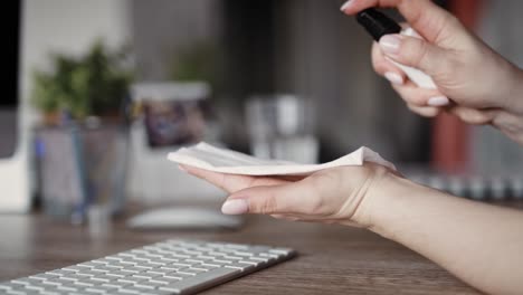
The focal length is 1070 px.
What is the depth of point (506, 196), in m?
1.289
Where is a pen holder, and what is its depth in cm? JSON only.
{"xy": [81, 169], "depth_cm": 117.7}
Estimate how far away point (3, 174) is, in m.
1.338
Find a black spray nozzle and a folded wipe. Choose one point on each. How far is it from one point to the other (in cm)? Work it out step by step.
Black spray nozzle: pixel (377, 24), depth ≈ 92.1 cm
Folded wipe: pixel (264, 165), depth ≈ 80.6 cm
Difference in the image plane ≈ 15.4 cm
Depth difference = 92.1 − 80.6 = 11.5 cm
Distance = √(difference in the image plane² + depth difference²) = √(15.4² + 11.5²) = 19.2 cm
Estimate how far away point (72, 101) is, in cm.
124.9
